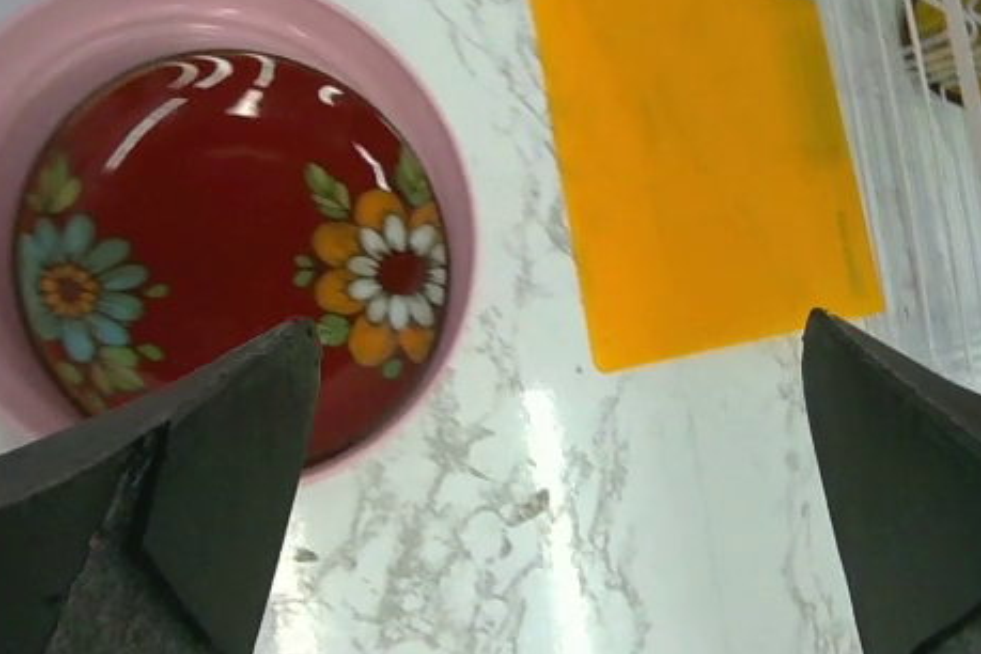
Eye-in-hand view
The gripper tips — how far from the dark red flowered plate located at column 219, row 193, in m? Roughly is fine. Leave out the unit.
0.21
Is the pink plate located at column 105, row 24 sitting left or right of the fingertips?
left
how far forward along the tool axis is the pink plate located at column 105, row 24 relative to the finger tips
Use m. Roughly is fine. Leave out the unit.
0.17
